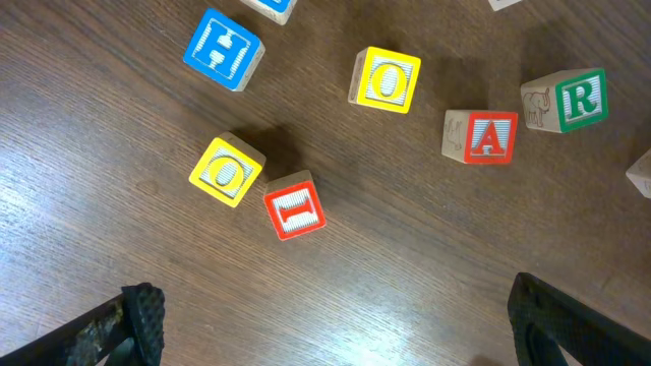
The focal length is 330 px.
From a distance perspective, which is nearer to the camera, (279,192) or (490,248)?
(279,192)

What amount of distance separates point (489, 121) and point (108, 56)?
22.3 centimetres

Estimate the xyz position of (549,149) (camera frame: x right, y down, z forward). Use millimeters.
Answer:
(157, -24, 229)

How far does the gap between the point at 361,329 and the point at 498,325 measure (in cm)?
11.2

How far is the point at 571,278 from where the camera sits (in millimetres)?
258

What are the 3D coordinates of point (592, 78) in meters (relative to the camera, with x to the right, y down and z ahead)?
(0.152, -0.060, 0.187)

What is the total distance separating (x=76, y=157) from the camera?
7.93 inches

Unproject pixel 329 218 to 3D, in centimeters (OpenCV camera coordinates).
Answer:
(0.2, 2.3, 22.7)

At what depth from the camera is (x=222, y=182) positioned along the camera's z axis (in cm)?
18.4

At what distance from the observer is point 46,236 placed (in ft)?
0.697

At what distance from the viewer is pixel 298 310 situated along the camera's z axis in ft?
0.799

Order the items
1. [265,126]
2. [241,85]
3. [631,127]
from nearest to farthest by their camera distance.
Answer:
[241,85], [265,126], [631,127]

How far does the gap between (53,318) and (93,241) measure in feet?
0.221

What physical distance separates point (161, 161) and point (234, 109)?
0.057 meters

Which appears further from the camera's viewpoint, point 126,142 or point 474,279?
point 474,279

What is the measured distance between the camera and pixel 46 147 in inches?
7.82

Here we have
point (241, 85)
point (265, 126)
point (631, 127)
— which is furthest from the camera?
point (631, 127)

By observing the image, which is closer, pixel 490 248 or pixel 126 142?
pixel 126 142

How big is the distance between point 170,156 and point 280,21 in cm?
10.5

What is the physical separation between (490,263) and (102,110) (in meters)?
0.284

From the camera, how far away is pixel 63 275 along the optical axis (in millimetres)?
220

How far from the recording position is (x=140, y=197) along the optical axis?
0.211 m

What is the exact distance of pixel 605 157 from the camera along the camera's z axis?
0.769 feet
